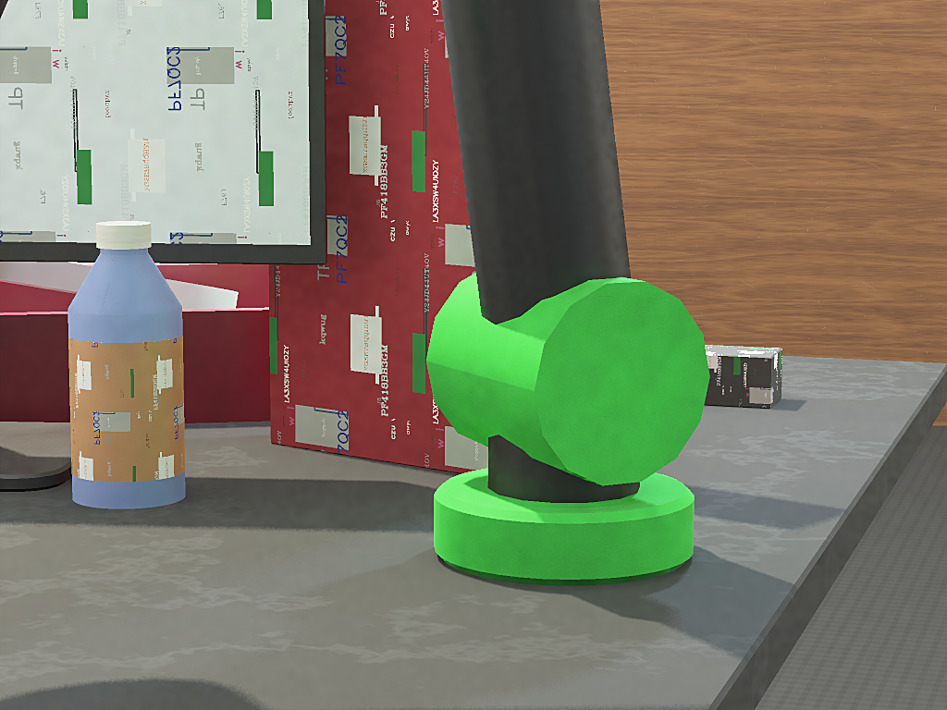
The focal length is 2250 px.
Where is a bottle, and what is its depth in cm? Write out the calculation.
Pixel: (126, 377)
Edges: (123, 221), (129, 507)
Size in the image = sqrt((129 - 123)^2 + (507 - 221)^2) = 286 px
Physical size ≈ 15.7 cm
Depth = focal length * physical size / size in the image = 2250 * 15.7 / 286 = 123.5 cm
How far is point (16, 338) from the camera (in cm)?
146.5
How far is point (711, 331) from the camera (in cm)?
525.2
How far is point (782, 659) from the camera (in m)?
1.03
